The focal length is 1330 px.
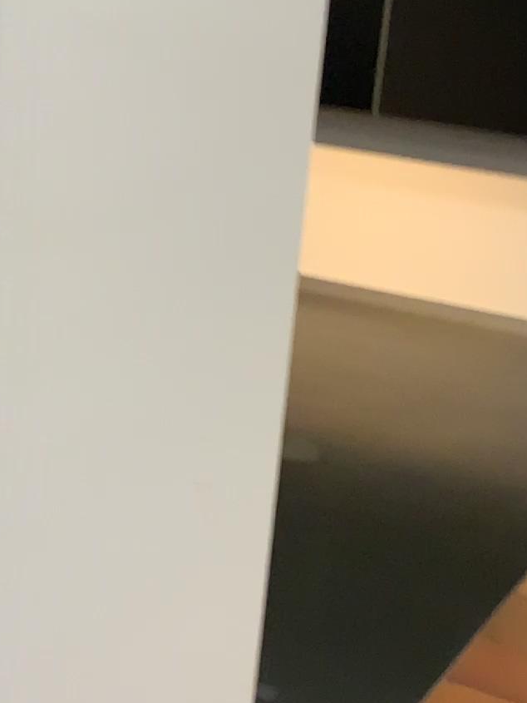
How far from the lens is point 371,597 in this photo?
3068 millimetres

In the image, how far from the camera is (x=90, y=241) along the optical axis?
1.25 m

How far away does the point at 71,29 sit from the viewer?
1.16m

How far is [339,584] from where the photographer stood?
312cm

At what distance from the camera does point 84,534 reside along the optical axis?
134 cm

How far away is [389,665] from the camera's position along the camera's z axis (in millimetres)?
2761

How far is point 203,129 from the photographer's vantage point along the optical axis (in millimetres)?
1406

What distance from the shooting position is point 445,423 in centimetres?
430

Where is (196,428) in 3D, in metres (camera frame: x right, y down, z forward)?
(-0.08, 0.09, 1.53)

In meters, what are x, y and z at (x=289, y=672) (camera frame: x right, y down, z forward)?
(0.05, 0.65, 2.70)

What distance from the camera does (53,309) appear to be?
1.22 m
